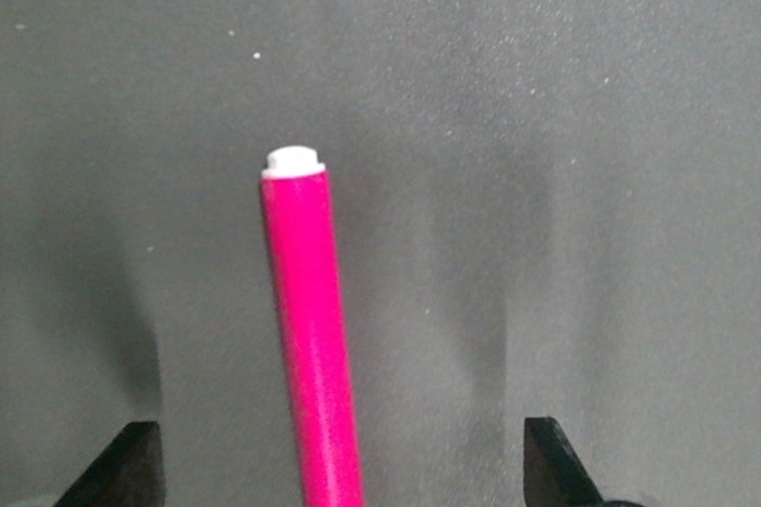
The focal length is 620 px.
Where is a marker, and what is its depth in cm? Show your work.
Position in the image: (295, 187)
Opposite edges: (289, 379), (348, 372)
Size in the image = √((348 - 289)² + (379 - 372)²) = 59 px
Actual size ≈ 1.5 cm
Depth = focal length × actual size / size in the image = 620 × 1.5 / 59 = 15.8 cm
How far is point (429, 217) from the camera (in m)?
0.158
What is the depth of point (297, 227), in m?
0.148
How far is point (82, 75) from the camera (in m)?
0.150
